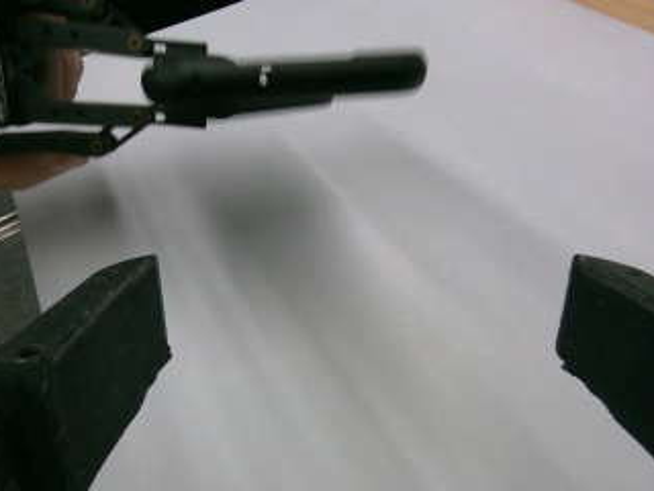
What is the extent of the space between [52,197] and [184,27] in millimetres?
239

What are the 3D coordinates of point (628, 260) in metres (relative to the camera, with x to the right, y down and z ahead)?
(0.165, 0.008, 0.243)

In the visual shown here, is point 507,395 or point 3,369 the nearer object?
point 3,369

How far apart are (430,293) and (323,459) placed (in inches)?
3.94

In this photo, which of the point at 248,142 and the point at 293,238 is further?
the point at 248,142

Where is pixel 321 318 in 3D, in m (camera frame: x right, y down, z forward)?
(-0.003, 0.039, 0.238)

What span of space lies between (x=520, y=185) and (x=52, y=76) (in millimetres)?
264

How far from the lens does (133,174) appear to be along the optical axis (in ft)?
1.05

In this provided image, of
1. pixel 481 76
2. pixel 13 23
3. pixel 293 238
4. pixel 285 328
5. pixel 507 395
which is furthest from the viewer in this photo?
pixel 481 76

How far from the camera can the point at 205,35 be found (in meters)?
0.44

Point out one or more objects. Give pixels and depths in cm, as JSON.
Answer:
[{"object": "case", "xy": [285, 78], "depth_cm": 11.4}]

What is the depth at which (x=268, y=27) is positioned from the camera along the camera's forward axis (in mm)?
437

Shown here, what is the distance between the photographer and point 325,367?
0.726 ft

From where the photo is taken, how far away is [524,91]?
1.120 feet

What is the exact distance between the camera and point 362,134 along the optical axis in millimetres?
327

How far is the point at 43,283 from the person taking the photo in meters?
0.27

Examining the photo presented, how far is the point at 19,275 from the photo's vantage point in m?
1.15

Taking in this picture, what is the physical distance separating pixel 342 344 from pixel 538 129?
0.21 metres
